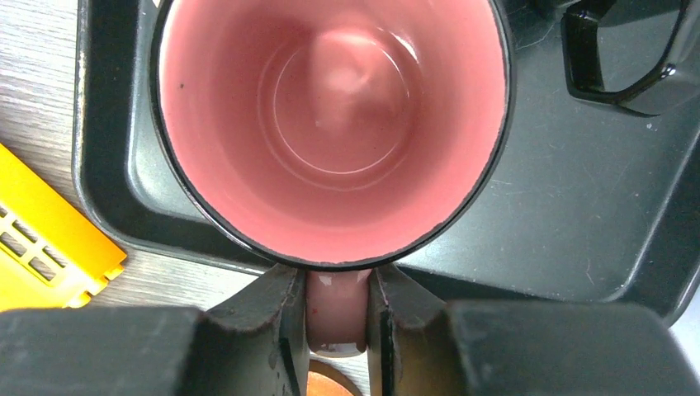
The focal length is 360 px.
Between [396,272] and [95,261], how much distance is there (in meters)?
0.181

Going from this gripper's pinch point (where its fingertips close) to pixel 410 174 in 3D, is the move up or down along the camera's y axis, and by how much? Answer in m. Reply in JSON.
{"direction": "up", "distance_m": 0.027}

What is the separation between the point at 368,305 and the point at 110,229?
6.82 inches

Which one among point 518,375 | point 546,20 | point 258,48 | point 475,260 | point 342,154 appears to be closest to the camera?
point 518,375

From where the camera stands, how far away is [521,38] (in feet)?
0.614

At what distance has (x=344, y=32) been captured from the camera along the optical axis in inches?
4.77

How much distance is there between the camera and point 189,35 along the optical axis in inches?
3.30

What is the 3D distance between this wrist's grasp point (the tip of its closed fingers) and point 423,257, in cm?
8.6

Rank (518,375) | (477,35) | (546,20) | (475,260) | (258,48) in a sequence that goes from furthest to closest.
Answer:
(475,260) > (546,20) > (258,48) > (477,35) > (518,375)

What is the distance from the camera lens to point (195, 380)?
0.104 ft

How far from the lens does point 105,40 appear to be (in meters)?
0.174

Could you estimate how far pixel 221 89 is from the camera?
98mm

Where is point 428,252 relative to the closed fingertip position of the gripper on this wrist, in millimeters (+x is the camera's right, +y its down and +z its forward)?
(53, 12, 67)

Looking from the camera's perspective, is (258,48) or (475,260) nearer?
(258,48)

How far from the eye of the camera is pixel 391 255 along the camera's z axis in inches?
3.50

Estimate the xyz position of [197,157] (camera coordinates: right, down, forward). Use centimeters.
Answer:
(-3.7, -1.1, 9.0)

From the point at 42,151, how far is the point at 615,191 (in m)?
0.334

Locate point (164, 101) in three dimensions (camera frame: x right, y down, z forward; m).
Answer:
(-0.042, -0.024, 0.083)

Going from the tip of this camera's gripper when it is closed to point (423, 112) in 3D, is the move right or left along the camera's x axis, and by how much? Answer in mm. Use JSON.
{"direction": "right", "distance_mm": 28}

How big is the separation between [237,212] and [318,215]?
0.023 metres

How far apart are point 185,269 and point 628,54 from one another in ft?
0.922

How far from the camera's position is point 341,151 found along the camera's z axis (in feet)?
0.431

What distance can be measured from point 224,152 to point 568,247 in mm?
209

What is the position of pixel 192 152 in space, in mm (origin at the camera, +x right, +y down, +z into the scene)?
(-38, -13, 89)

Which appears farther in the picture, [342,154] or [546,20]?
[546,20]

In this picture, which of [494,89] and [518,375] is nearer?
[518,375]

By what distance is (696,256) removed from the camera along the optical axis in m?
0.193
